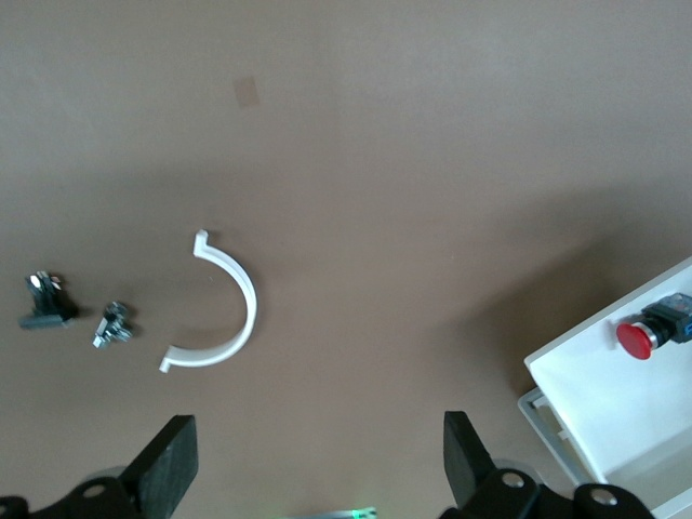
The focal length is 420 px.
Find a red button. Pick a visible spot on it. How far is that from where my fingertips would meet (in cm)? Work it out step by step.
Where the fingertips would meet: at (323, 422), depth ≈ 16.4 cm
Red button: at (653, 330), depth ≈ 40.7 cm
Ahead = object depth - fingertip depth = 40.7 - 16.4 = 24.3 cm
Right of the fingertips ≈ 30.9 cm
Down from the fingertips ≈ 0.3 cm
Straight-line distance = √(ahead² + right² + down²) = √(24.3² + 30.9² + 0.3²) = 39.3 cm
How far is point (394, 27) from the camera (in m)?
0.439
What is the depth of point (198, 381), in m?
0.569
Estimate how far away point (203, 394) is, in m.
0.576
